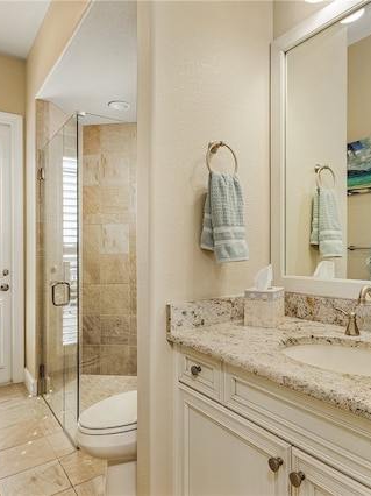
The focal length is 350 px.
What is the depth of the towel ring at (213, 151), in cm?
140.6
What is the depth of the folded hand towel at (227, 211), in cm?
133.1
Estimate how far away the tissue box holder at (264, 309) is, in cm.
136.5
